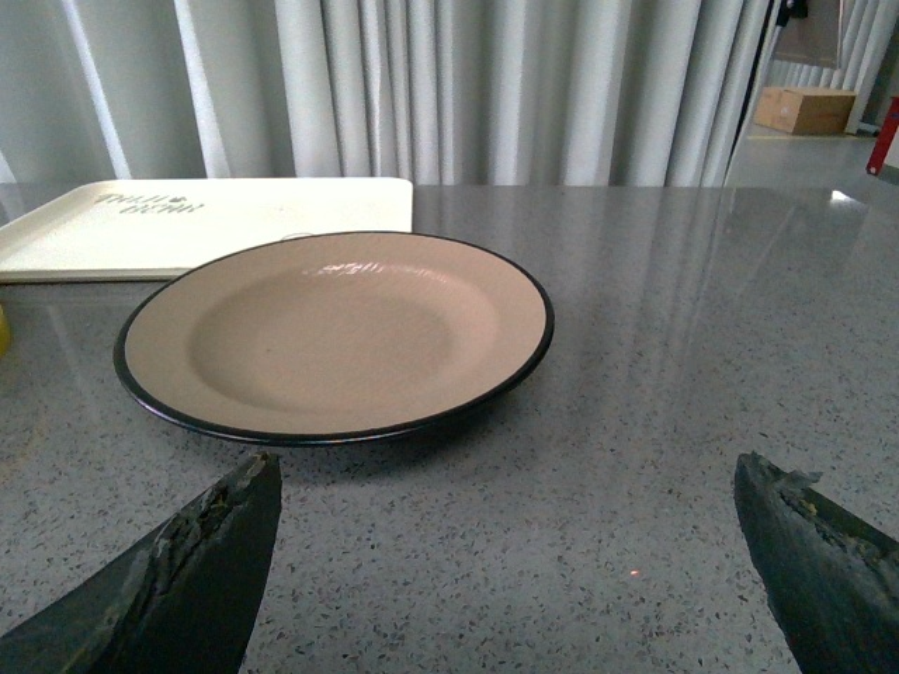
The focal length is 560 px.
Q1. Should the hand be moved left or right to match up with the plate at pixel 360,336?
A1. Left.

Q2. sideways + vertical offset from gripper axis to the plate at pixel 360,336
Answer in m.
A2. Left 0.063 m, down 0.096 m.

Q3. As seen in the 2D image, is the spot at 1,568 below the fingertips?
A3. Yes.

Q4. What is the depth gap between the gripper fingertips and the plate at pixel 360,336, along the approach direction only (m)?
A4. 0.220 m.

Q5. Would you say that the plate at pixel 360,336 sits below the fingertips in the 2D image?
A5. No.

